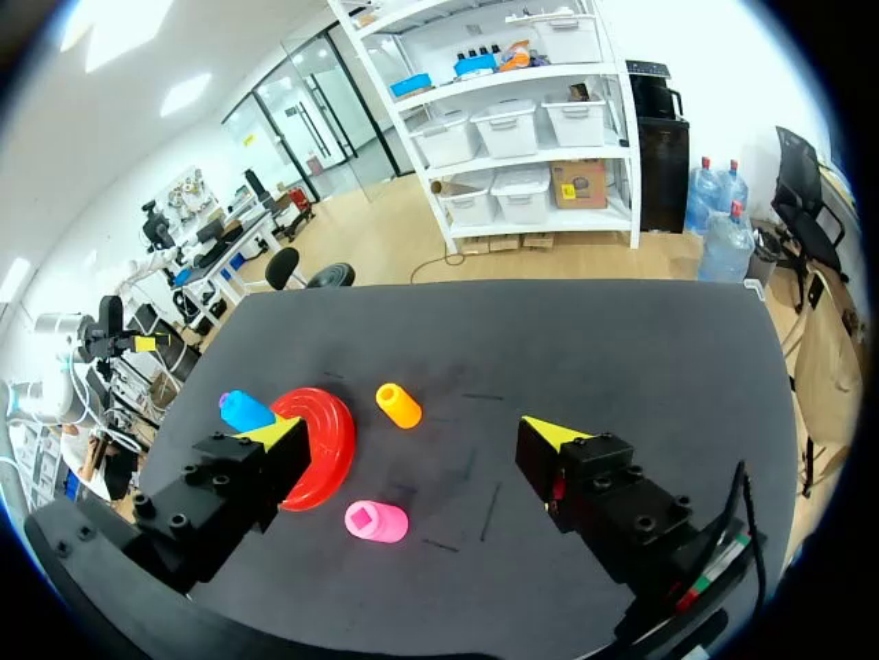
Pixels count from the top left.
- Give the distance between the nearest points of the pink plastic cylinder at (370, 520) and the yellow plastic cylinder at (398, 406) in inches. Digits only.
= 3.5
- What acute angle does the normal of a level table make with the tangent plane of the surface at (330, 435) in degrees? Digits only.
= 89
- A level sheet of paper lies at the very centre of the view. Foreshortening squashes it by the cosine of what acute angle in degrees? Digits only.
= 45
